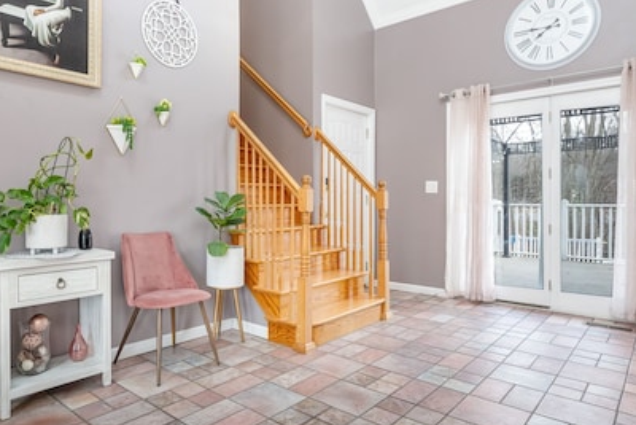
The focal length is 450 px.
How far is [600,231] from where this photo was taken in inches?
171

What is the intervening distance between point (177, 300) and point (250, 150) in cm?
190

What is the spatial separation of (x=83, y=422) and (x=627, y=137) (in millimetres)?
4528

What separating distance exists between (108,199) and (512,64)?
4.02 m

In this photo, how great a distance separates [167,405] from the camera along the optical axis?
88.6 inches

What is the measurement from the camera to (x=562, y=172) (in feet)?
14.8

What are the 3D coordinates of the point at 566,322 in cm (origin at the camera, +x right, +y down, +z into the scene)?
(216, 97, 415)

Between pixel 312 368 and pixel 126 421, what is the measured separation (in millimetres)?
1172

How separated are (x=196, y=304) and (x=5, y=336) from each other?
59.0 inches

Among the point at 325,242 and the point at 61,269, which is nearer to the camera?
the point at 61,269

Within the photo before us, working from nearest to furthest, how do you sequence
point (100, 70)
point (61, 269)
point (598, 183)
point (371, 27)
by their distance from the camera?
point (61, 269)
point (100, 70)
point (598, 183)
point (371, 27)

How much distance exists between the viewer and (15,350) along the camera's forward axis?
236 centimetres

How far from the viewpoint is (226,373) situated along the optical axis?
2697 millimetres

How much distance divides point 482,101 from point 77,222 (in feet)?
13.0

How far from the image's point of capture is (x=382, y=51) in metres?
5.55

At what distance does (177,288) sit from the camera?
2.87 m

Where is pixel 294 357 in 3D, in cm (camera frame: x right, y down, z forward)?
(-17, 99, 303)

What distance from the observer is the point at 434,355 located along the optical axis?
3.17 m

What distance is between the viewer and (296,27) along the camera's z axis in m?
4.65

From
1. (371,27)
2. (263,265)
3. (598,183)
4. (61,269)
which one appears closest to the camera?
(61,269)

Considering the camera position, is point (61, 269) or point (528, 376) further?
point (528, 376)

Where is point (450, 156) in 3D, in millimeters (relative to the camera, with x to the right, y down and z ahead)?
(1392, -589, 4965)

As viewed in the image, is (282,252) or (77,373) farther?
(282,252)
